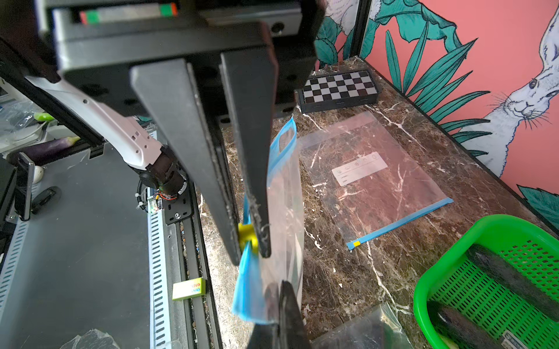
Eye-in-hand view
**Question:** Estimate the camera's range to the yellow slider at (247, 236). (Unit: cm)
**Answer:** 8.4 centimeters

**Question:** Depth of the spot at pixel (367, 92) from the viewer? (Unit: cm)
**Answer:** 60.8 centimeters

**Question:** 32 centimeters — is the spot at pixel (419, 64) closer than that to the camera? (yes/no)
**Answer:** no

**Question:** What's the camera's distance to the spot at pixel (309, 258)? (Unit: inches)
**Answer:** 16.9 inches

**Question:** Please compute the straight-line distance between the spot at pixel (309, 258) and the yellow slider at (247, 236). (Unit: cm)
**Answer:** 38.3 centimeters

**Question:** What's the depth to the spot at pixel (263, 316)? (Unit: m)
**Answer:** 0.072 meters

